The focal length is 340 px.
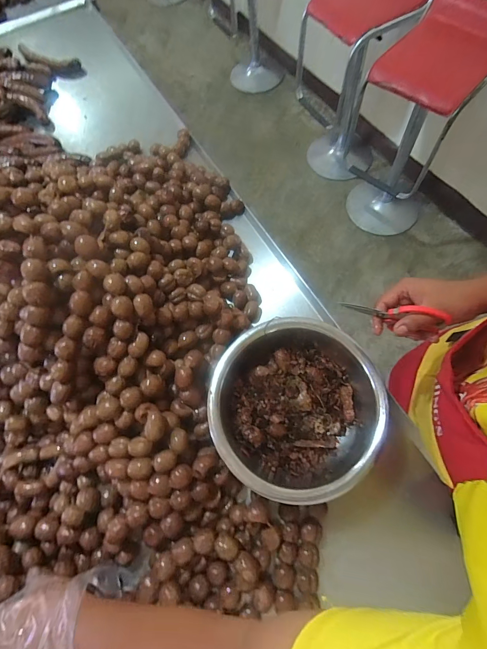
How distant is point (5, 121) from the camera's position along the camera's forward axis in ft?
3.20

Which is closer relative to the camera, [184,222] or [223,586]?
[223,586]

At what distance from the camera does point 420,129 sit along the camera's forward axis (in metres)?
1.35

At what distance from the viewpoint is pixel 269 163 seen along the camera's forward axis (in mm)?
1924

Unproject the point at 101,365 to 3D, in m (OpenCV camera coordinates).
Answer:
(-0.231, 0.064, 0.566)

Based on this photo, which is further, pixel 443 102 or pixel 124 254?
pixel 443 102

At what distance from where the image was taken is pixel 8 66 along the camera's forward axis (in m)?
1.03

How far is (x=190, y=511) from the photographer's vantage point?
0.57m

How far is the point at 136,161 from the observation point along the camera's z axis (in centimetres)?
83.9

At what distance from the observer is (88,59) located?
1.10m

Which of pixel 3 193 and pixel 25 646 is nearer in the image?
pixel 25 646

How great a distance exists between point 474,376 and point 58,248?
2.047 ft

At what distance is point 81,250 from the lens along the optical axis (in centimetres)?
56.1

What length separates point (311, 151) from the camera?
1928 millimetres

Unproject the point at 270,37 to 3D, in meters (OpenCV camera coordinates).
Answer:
(0.182, -1.943, 2.121)

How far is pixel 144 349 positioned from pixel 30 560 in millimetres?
359

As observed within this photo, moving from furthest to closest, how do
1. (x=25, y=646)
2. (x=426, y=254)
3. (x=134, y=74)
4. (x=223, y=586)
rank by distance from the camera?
(x=426, y=254) → (x=134, y=74) → (x=223, y=586) → (x=25, y=646)

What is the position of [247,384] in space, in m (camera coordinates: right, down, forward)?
(0.008, 0.112, 0.651)

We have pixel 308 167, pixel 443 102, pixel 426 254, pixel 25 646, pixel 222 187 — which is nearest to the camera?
pixel 25 646

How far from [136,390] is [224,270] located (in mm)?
305

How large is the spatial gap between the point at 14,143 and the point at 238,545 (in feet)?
3.79

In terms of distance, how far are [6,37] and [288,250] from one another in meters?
1.36

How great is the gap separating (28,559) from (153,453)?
0.24 meters
